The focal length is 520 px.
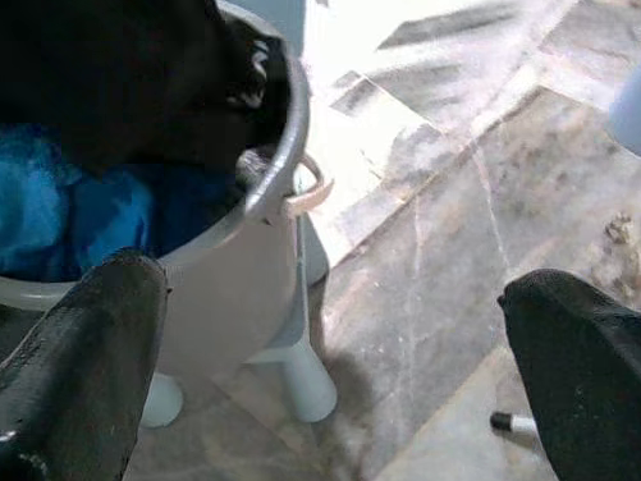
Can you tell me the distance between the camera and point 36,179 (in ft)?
1.191

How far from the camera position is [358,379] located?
0.871 metres

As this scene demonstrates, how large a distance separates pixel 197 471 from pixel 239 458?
71 millimetres

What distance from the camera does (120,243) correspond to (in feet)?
1.271

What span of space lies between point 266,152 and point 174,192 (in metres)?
0.079

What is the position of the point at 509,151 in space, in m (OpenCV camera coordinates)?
(0.388, -0.181, 1.095)

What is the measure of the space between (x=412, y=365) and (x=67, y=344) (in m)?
0.858

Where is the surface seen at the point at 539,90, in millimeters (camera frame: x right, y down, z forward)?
(477, -327, 1175)

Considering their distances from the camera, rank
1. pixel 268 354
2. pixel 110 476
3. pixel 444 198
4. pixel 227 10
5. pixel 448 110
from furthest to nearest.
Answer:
pixel 448 110
pixel 444 198
pixel 268 354
pixel 227 10
pixel 110 476

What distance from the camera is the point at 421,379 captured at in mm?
865

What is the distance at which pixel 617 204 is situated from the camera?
1015 millimetres

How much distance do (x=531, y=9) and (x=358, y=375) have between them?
100.7 centimetres

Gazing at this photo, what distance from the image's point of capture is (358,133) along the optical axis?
1150 millimetres

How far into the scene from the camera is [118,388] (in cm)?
7.2

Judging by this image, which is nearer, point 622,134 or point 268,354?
point 622,134

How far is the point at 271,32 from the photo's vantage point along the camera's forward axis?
0.463 meters

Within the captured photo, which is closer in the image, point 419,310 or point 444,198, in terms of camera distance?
point 419,310

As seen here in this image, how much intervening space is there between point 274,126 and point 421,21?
1.037 meters

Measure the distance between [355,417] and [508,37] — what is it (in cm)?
95.9

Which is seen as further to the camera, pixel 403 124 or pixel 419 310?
pixel 403 124

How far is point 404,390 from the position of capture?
2.812 ft

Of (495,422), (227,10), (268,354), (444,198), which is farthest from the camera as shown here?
(444,198)

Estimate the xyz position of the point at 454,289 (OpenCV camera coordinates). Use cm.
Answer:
(24.1, 9.1, 94.4)
